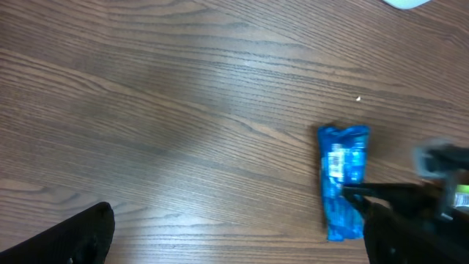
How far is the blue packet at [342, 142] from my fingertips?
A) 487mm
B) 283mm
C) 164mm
B)
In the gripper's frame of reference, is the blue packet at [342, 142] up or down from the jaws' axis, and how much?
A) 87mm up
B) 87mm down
B)
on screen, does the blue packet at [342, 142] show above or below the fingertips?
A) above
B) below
A)
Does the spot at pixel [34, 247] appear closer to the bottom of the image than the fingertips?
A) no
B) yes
B)
